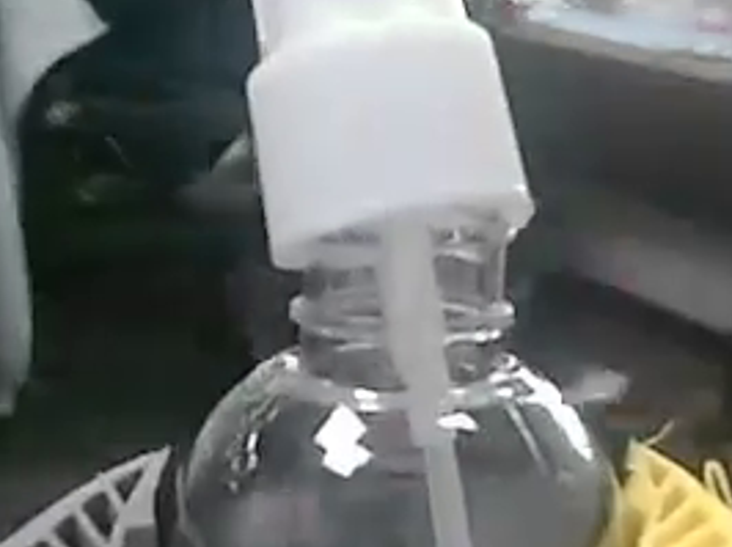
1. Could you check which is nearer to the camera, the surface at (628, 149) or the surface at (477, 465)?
surface at (477, 465)
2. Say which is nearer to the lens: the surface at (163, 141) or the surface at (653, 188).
surface at (163, 141)
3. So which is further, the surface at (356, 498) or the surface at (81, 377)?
surface at (81, 377)
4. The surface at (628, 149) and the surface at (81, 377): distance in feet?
3.2
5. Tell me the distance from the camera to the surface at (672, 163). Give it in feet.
6.8
